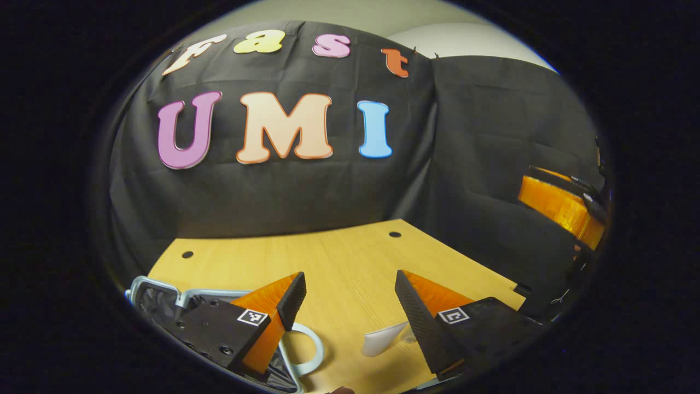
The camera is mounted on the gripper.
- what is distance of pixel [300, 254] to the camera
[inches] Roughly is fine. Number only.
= 20
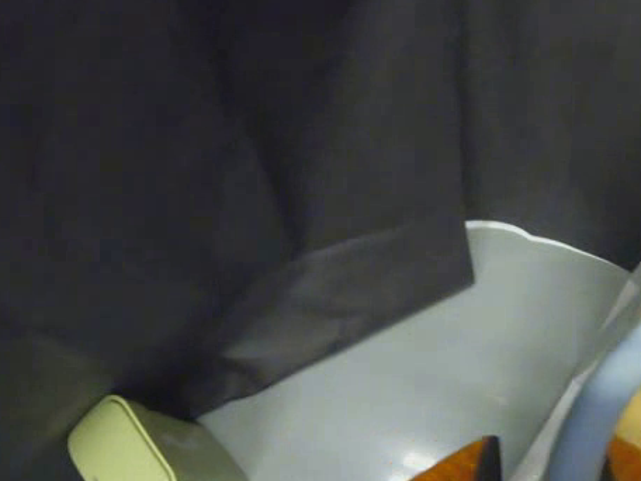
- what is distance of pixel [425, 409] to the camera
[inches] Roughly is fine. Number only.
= 29
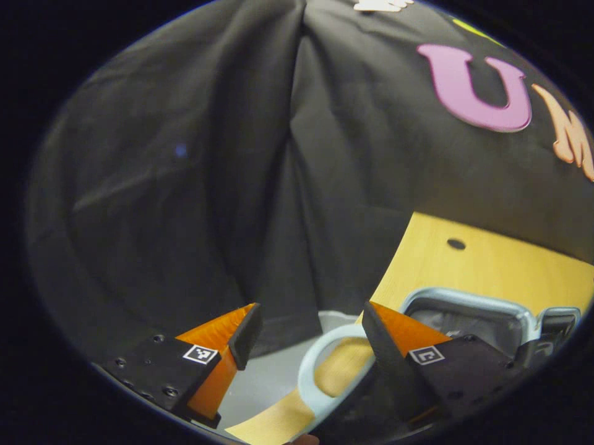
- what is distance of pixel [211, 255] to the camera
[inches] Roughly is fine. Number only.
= 20
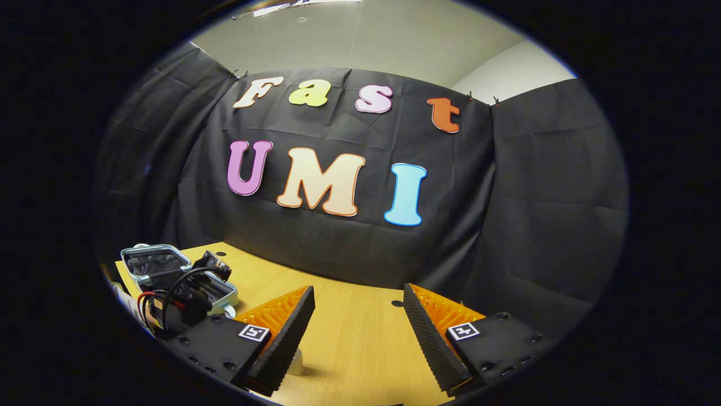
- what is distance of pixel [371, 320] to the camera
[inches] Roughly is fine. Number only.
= 21
